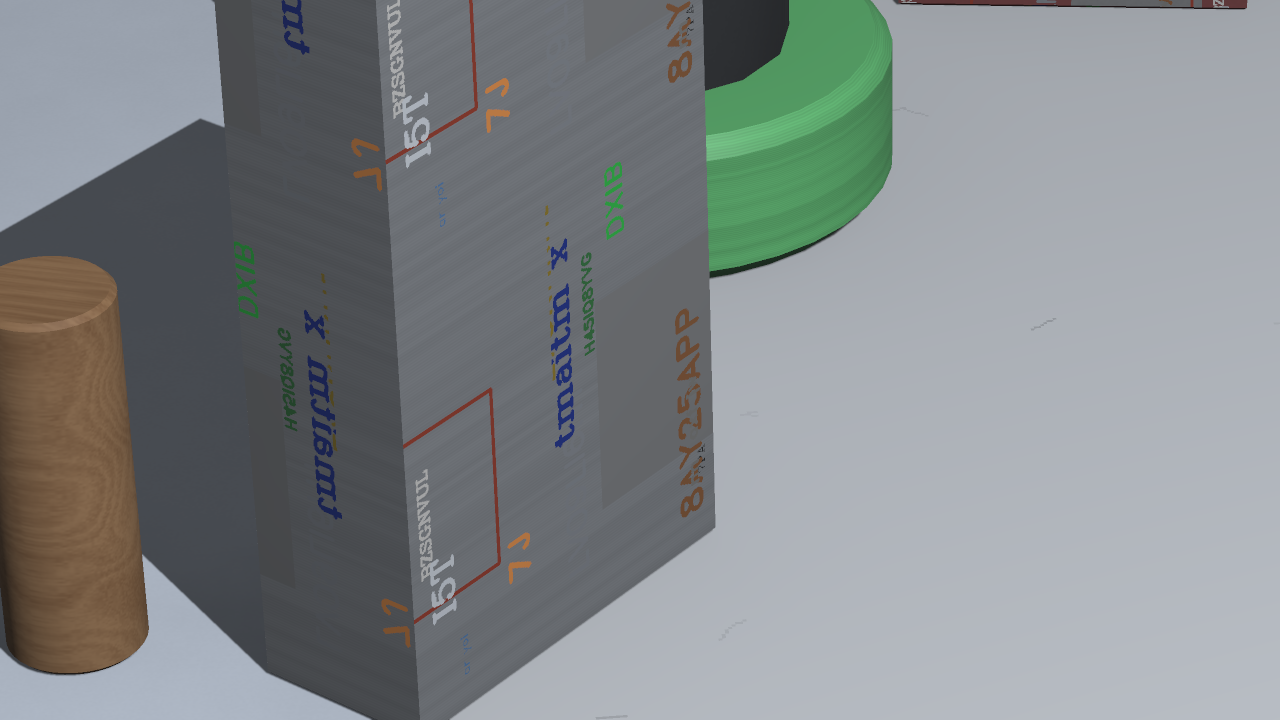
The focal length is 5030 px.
Not the pixel distance, the real one: how far is pixel (x=116, y=137) from the cylinder seen at (x=66, y=471)? No need to be exact.
Around 23 cm.
Estimate the distance from the camera to the cylinder seen at (x=66, y=471). No need to be exact.
Around 94 cm.
Looking from the camera, how much further away is pixel (x=116, y=137) than pixel (x=333, y=400)? No need to be exact.
Around 24 cm.
What's the range from the camera to pixel (x=781, y=297)? No need to be exact.
Around 108 cm.
Pixel (x=639, y=681) — depth? No need to be exact.
Around 96 cm.
